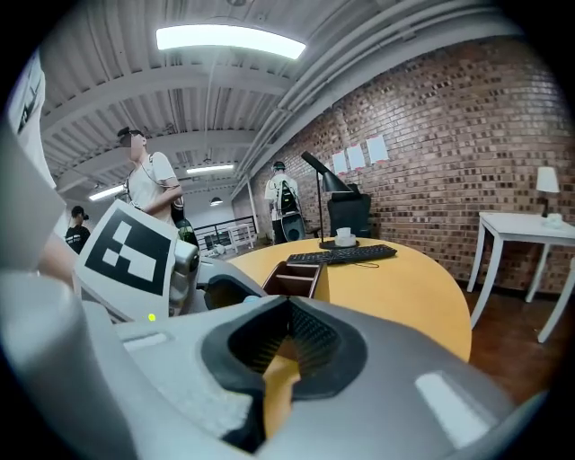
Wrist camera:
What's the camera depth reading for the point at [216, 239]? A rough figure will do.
about 4.2 m
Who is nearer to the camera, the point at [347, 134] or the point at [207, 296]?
the point at [207, 296]
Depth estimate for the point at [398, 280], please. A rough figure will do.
about 0.3 m
